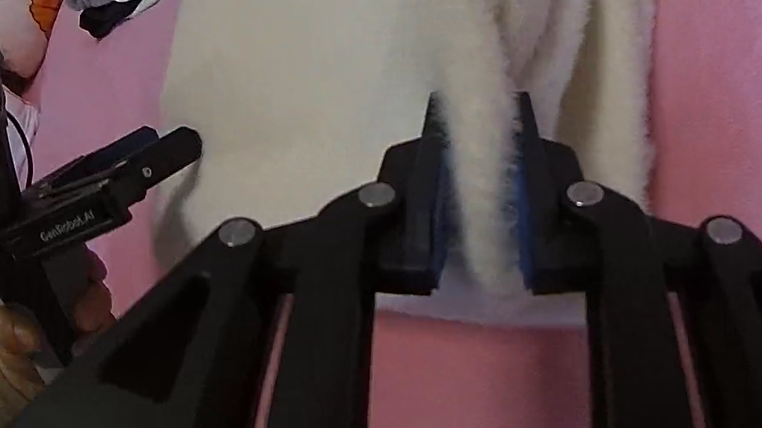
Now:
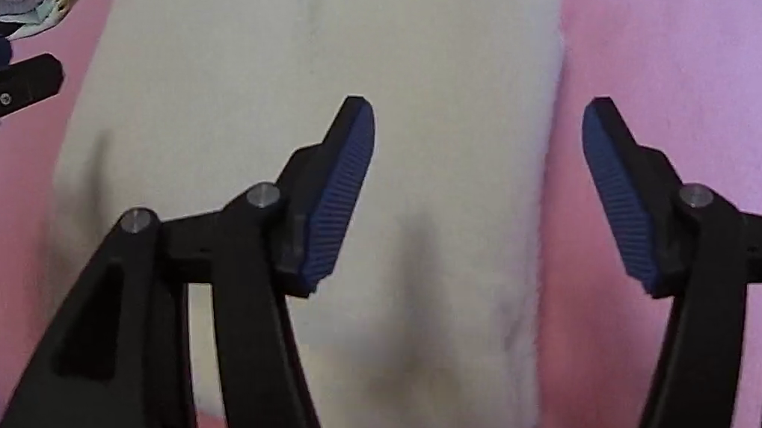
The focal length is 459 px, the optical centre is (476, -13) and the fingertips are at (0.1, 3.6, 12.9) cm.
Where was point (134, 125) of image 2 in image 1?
[226, 40]
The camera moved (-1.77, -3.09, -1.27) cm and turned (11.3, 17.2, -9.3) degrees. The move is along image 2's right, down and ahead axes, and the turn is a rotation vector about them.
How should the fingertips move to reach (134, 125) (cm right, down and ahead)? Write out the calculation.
Match in image 1: (226, 40)
Lens distortion: too large to triangulate
Depth by eye ≈ 18.3 cm
Right of the camera ≈ -18.0 cm
Down from the camera ≈ 7.3 cm
From the fingertips = (right, down, depth) − fingertips = (-18.0, 7.3, 18.3) − (0.1, 3.6, 12.9) = (-18.1, 3.7, 5.4) cm
Between the fingers? no
